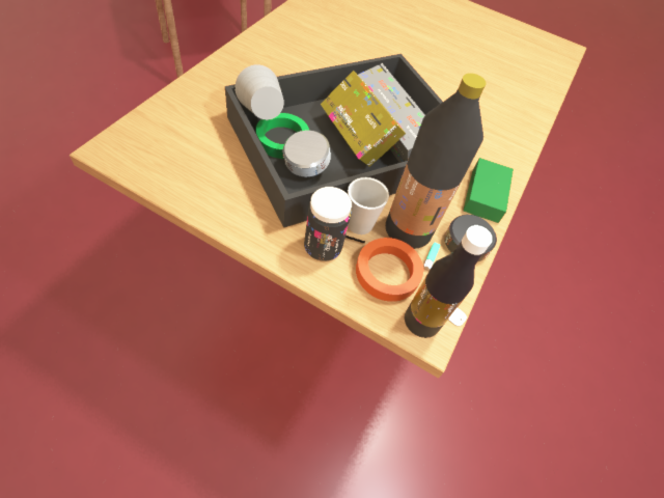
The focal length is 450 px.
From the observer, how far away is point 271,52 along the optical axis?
1.06m

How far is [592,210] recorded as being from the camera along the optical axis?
6.121ft

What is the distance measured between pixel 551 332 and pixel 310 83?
115.6 centimetres

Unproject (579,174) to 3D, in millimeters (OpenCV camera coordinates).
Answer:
(1083, -325, 1977)

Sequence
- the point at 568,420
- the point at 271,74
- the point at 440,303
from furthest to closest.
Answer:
1. the point at 568,420
2. the point at 271,74
3. the point at 440,303

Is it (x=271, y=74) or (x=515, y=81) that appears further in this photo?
(x=515, y=81)

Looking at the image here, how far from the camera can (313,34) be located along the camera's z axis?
1.13 meters

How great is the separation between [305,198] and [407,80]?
43.0 centimetres

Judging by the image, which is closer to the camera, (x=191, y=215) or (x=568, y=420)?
(x=191, y=215)

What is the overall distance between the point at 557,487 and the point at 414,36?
1279 mm

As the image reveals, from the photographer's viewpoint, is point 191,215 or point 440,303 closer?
point 440,303

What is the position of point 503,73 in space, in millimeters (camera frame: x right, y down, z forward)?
(431, -442, 1134)

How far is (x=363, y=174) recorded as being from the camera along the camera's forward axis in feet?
2.54

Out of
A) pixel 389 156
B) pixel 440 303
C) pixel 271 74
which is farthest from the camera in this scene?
pixel 389 156

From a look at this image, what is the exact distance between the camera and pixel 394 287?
716 millimetres

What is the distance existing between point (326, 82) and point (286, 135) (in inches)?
5.97

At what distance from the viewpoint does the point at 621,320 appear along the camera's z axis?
5.183 feet

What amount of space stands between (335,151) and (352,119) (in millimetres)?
72

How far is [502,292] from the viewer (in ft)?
5.20

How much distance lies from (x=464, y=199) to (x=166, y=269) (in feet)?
3.31

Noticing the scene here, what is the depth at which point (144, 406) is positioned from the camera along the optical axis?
1233 mm

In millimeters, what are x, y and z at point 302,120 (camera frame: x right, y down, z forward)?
(-59, -257, 904)

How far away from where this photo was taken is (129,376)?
127.2 centimetres
